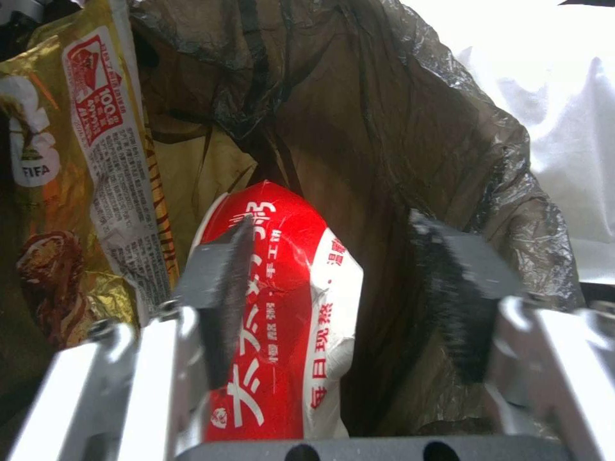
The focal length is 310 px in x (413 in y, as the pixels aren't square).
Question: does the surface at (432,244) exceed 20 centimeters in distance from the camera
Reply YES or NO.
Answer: NO

